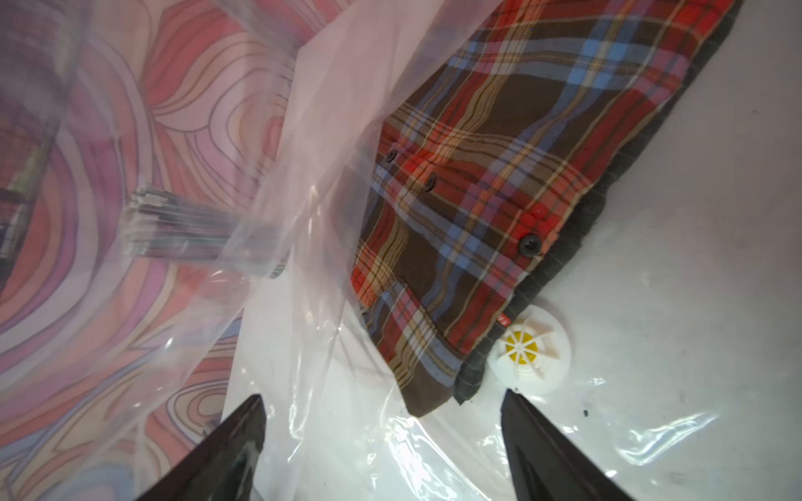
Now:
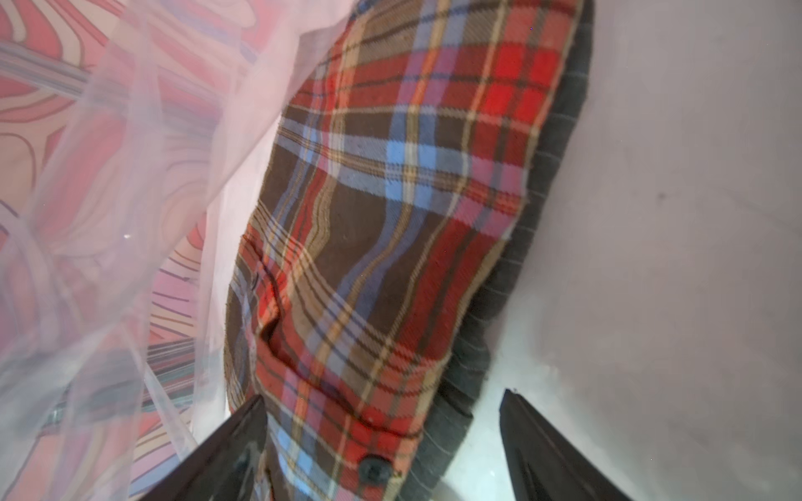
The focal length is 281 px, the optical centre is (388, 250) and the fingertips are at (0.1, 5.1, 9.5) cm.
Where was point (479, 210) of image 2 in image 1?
[651, 86]
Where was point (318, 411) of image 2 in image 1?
[493, 208]
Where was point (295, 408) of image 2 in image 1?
[472, 208]
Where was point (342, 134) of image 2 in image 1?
[525, 40]
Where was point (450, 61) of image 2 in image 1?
out of view
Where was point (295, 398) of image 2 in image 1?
[475, 202]
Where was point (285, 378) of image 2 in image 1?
[467, 190]
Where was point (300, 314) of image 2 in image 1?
[478, 155]
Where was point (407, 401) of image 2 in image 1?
[562, 205]
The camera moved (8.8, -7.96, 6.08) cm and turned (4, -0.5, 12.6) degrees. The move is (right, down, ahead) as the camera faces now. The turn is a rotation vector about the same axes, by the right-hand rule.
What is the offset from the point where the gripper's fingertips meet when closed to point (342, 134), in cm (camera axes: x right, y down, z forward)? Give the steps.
Match in image 1: (525, 40)
Lens distortion: small
With the camera's turn undone = (525, 40) rotated by (-4, 0.5, -12.6) degrees = (476, 45)
Disparity in x = 476 - 342 = 134 px
Pixels from centre = 476 - 388 = 88 px
Depth = (focal length × move right - pixels from centre × move ahead) / disparity = (281 × 8.8 - 88 × 6.08) / 134 = (2472.8 - 535.04) / 134 = 1937.76 / 134 = 14.5 cm
Right of the camera ≈ -2.4 cm
Down from the camera ≈ -5.6 cm
From the fingertips = (right, down, depth) - fingertips = (-2.4, -5.6, 14.5) - (0.1, 5.1, 9.5) = (-2.5, -10.7, 5.0) cm
Would the fingertips close on that exact spot? no
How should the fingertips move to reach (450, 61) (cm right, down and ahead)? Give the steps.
Match in image 1: out of view, so can't triangulate
Depth by eye ≈ 9.8 cm
Right of the camera ≈ 2.2 cm
Down from the camera ≈ -6.2 cm
From the fingertips = (right, down, depth) - fingertips = (2.2, -6.2, 9.8) - (0.1, 5.1, 9.5) = (2.1, -11.3, 0.3) cm
Would the fingertips close on that exact spot? no
